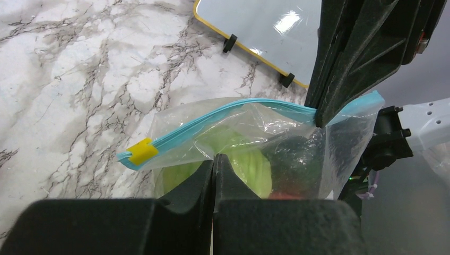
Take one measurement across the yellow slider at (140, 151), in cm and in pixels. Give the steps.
Physical size ≈ 1.5 cm
Endpoints: (128, 159), (152, 145)
Size in pixels = √((152 − 128)² + (159 − 145)²) = 28 px
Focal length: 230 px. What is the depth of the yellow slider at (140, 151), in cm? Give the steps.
Depth = focal length × physical size / size in pixels = 230 × 1.5 / 28 = 12.3 cm
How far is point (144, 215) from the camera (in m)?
0.033
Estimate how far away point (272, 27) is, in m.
0.469
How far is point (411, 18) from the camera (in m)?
0.141
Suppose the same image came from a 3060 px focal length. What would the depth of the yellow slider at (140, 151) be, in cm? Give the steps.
Depth = focal length × physical size / size in pixels = 3060 × 1.5 / 28 = 163.9 cm
